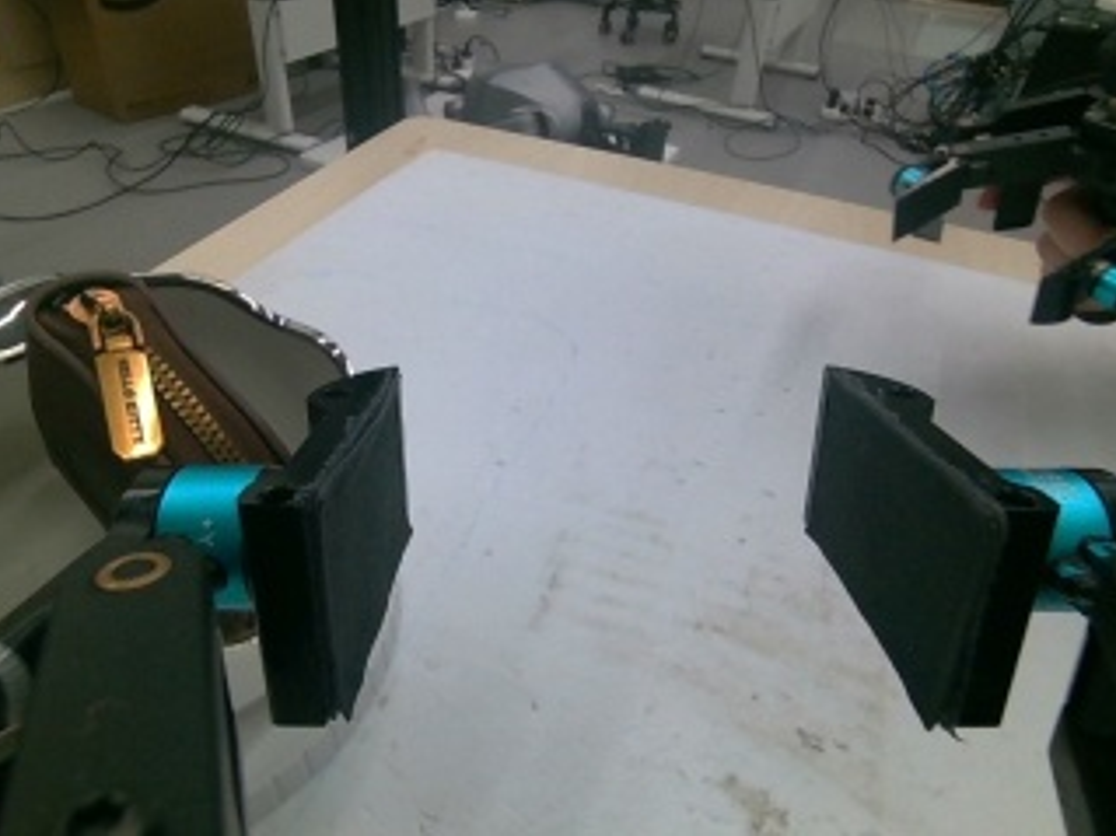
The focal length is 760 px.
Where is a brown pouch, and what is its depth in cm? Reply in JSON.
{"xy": [138, 407], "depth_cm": 15.4}
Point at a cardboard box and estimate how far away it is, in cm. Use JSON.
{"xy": [159, 57], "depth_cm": 218.7}
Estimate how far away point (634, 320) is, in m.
0.433
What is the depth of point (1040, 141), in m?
0.331
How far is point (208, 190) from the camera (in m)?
1.903
